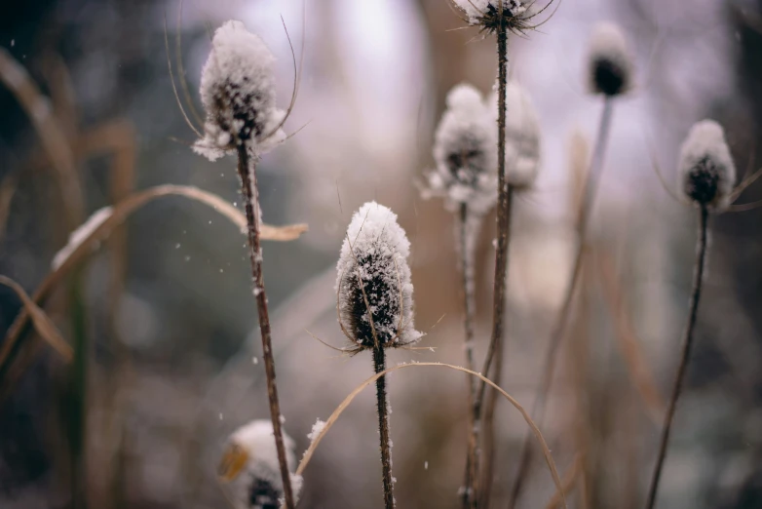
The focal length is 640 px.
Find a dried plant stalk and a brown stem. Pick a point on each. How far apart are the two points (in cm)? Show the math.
Dried plant stalk: pixel (684, 351), depth: about 40.5 cm
Brown stem: pixel (569, 293), depth: about 45.6 cm
Difference in the image plane: about 6.7 cm
Depth difference = 45.6 - 40.5 = 5.1 cm
Straight-line distance = sqrt(difference in the image plane^2 + depth difference^2) = sqrt(6.7^2 + 5.1^2) = 8.4 cm
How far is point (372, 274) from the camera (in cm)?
31.8
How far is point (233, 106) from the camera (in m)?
0.306
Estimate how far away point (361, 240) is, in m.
0.318
